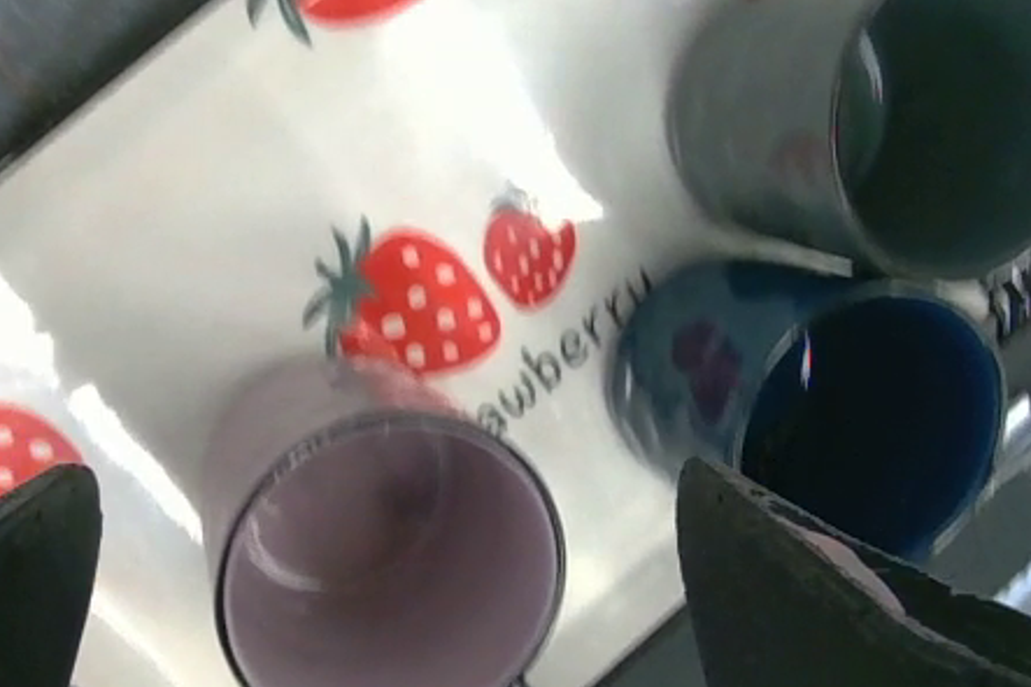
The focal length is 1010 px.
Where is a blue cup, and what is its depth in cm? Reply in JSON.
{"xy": [808, 378], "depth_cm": 35.3}
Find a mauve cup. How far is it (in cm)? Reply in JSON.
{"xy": [382, 534], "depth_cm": 33.2}
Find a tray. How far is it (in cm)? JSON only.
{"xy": [410, 91], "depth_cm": 30.6}
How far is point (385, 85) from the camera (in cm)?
30.4
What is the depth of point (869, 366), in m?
0.32
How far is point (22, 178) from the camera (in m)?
0.28
